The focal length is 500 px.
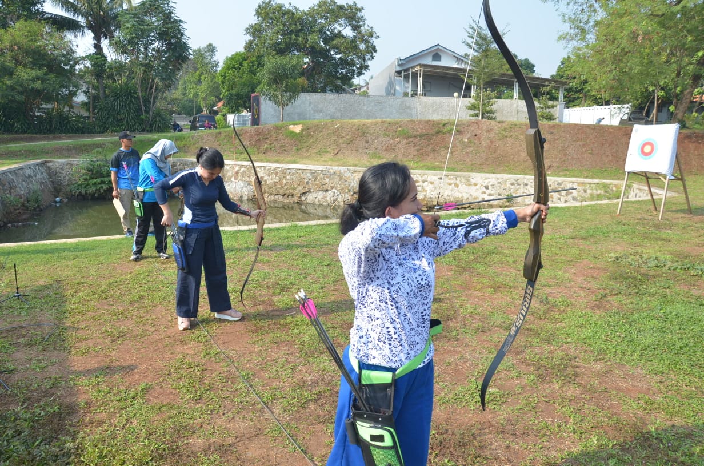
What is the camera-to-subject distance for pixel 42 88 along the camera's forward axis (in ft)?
74.6

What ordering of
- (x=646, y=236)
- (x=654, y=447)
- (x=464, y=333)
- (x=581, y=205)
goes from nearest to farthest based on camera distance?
(x=654, y=447), (x=464, y=333), (x=646, y=236), (x=581, y=205)

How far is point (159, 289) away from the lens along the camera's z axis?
5855 mm

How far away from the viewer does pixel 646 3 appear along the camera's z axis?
16125 millimetres

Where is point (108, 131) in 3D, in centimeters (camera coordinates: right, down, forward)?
(-1328, -557, 2750)

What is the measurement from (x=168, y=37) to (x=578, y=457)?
30.3m

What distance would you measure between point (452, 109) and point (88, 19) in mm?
22888

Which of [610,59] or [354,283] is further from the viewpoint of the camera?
[610,59]

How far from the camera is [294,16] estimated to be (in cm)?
3544

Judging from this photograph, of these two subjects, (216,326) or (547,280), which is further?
(547,280)

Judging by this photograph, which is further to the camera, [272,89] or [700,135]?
[272,89]

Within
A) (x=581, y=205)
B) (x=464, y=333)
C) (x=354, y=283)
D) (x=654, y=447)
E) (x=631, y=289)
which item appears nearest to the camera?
(x=354, y=283)

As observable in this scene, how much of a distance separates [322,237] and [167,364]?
15.7 ft

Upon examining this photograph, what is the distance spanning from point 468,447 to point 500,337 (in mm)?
1684

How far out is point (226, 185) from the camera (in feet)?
64.2

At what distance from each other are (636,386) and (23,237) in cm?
1321

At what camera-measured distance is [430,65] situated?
3209cm

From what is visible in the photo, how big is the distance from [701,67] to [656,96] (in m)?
1.76

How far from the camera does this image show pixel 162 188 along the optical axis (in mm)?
4758

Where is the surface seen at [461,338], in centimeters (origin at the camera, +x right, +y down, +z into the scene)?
(97, 94, 448)

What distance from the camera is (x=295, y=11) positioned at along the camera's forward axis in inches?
1414

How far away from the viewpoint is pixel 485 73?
955 inches

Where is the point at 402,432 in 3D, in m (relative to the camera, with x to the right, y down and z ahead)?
(0.20, 0.80, 2.01)
